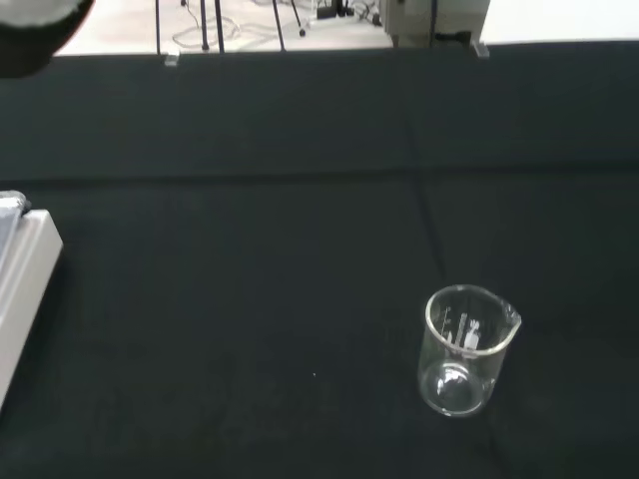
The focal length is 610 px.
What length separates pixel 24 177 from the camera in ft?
2.45

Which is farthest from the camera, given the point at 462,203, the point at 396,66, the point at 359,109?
the point at 396,66

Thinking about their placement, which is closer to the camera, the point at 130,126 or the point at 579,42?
the point at 130,126

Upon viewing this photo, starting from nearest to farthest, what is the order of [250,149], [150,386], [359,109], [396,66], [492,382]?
[492,382], [150,386], [250,149], [359,109], [396,66]

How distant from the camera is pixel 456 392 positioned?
1.612 feet

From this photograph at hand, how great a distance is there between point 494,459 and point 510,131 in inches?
18.91

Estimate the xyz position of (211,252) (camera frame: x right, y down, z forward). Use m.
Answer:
(-0.119, 0.013, 0.653)

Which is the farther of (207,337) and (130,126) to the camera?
(130,126)

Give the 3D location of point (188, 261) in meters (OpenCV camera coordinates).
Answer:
(-0.142, 0.023, 0.645)

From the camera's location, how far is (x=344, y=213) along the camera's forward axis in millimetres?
702

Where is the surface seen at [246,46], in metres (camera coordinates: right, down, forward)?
(-0.318, -0.810, 2.552)

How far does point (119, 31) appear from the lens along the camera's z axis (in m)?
2.62

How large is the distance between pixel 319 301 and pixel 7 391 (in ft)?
0.94

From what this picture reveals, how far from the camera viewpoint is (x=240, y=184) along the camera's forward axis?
740 millimetres

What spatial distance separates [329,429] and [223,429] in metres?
0.09

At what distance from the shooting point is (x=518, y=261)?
2.119 feet

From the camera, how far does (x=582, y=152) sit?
791 mm

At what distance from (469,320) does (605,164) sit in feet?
1.28

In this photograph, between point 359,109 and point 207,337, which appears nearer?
point 207,337

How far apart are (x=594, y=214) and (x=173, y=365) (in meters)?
0.49

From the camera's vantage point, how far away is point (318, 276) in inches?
24.72

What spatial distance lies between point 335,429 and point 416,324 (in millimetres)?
135

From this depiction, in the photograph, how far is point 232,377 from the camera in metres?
0.54
